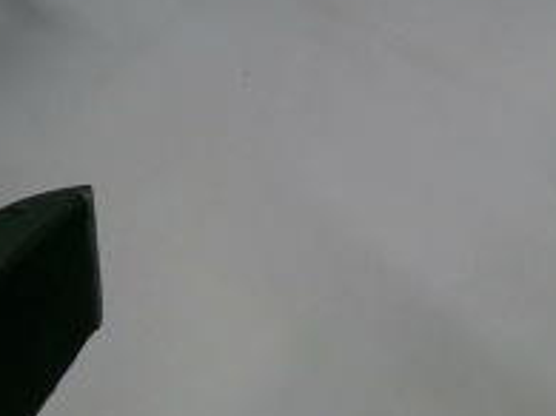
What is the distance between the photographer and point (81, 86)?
1.042 feet

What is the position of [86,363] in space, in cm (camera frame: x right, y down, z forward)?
(-6.9, 5.6, 23.5)

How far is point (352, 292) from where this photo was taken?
0.699 ft

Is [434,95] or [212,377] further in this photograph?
[434,95]

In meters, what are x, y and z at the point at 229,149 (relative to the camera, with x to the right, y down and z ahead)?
(-0.020, -0.025, 0.264)

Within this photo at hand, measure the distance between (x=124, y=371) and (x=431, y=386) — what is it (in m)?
0.11

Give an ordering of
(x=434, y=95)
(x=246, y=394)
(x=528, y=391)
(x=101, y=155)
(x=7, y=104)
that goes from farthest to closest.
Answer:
(x=7, y=104)
(x=101, y=155)
(x=434, y=95)
(x=246, y=394)
(x=528, y=391)

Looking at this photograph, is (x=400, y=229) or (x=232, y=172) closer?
(x=400, y=229)

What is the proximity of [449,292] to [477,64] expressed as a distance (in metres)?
0.10

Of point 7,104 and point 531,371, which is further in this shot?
point 7,104

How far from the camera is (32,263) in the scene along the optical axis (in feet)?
0.25

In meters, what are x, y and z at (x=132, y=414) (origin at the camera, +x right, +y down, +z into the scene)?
(-0.049, 0.070, 0.220)

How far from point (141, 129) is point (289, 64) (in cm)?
7.4

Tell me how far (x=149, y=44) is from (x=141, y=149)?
6.9 centimetres

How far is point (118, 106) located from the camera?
30.1cm

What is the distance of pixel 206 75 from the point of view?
0.955 ft

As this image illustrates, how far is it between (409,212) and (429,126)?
1.49 inches

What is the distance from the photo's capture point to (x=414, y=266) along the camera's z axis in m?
0.21

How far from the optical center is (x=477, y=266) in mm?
202

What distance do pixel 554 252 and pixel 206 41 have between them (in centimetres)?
19.1

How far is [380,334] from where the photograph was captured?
0.20 metres

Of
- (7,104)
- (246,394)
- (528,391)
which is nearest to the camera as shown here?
(528,391)

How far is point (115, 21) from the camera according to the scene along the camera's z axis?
1.103ft
